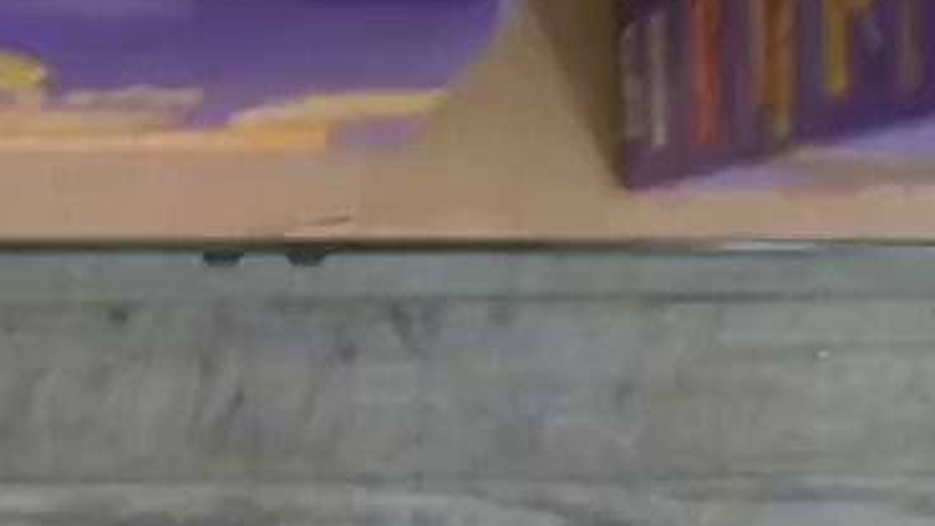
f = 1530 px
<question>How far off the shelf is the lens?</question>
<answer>348 mm</answer>
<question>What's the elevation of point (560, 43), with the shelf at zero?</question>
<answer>0 mm</answer>
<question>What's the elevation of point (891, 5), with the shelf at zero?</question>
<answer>163 mm</answer>
